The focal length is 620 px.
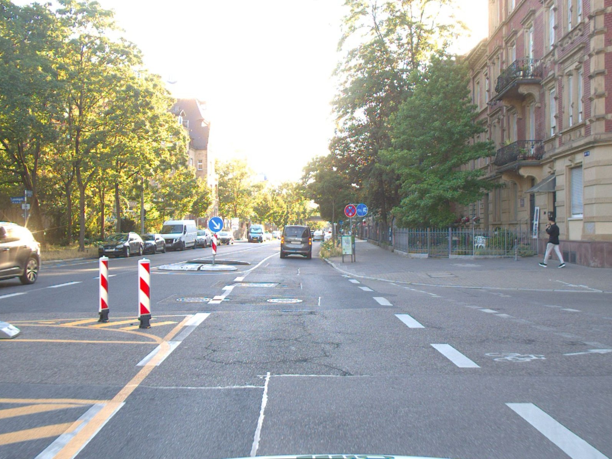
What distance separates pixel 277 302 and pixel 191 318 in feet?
8.90

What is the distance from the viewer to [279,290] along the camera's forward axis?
52.4 ft

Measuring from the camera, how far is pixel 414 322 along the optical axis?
10.3 meters

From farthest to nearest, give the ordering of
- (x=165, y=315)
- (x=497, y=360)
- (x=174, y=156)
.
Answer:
(x=174, y=156) → (x=165, y=315) → (x=497, y=360)

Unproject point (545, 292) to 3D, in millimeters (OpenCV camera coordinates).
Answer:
(5951, 1500, 15307)

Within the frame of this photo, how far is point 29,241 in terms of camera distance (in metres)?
17.3

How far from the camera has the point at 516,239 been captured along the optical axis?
93.7 feet

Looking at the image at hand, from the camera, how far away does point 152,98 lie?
33.9m

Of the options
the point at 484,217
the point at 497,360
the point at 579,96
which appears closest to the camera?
the point at 497,360

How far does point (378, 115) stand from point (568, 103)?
2175 centimetres

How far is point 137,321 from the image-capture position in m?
10.4

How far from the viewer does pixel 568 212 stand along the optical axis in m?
24.8

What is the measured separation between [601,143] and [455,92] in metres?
11.4

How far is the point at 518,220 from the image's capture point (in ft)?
106

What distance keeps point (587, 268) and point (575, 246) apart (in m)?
2.68

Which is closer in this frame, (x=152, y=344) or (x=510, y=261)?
(x=152, y=344)

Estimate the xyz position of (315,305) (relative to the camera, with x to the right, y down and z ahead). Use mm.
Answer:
(198, 1497, 12856)

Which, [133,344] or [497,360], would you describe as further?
[133,344]

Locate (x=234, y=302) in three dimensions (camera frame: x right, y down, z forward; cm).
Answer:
(-151, 147, 1306)

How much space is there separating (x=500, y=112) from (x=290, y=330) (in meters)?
28.9

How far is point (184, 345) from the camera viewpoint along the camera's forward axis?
825 centimetres

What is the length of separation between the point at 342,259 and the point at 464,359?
83.5ft
